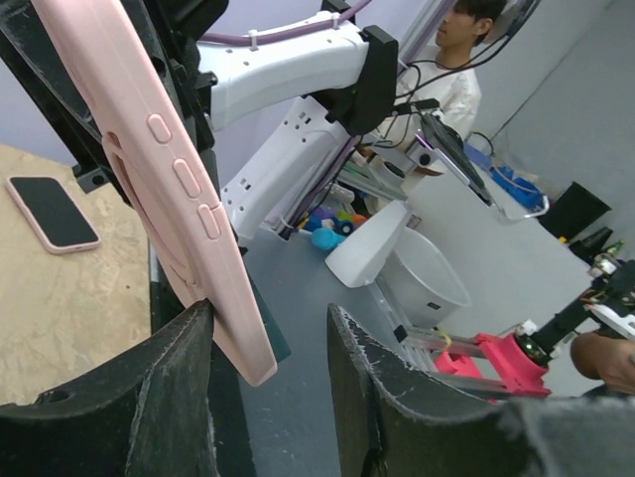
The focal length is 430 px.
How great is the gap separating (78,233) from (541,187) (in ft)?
9.20

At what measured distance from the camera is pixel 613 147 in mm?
2505

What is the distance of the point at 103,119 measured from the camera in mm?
99

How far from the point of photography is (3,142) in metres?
0.65

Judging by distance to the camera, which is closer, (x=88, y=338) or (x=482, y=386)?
(x=88, y=338)

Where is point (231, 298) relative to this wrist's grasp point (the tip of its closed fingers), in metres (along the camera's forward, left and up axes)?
(-0.017, 0.010, 0.007)

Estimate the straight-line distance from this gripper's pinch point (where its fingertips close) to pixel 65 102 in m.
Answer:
0.12

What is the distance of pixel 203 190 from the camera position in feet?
0.35

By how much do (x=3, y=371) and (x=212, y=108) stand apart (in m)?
0.33

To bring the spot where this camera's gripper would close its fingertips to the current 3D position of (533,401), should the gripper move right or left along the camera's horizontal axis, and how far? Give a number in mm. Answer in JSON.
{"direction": "right", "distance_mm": 34}

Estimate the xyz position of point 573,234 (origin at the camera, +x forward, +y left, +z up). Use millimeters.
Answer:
(2481, -1444, 25)

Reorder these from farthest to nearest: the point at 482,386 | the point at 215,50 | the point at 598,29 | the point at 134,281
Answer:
the point at 598,29
the point at 482,386
the point at 134,281
the point at 215,50

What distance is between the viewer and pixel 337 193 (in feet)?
4.00

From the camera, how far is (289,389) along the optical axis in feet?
1.97

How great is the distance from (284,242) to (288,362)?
0.32 meters

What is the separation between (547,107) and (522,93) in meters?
0.18

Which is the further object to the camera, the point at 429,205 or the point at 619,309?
the point at 429,205

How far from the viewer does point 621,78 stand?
254.6 cm

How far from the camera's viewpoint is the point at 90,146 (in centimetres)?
20.0

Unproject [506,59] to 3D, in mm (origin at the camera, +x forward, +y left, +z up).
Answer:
(2690, -1159, 1103)

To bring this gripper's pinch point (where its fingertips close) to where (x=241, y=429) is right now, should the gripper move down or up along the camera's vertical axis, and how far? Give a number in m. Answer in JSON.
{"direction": "down", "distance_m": 0.204}

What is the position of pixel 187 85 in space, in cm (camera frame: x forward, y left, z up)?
(21.6, 6.8, 7.9)

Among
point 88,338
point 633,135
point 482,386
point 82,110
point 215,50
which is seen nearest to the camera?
point 82,110

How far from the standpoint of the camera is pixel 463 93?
4.879ft

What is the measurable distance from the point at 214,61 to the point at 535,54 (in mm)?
2964

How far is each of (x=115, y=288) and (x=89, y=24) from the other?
1.778 ft

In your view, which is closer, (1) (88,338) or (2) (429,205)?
(1) (88,338)
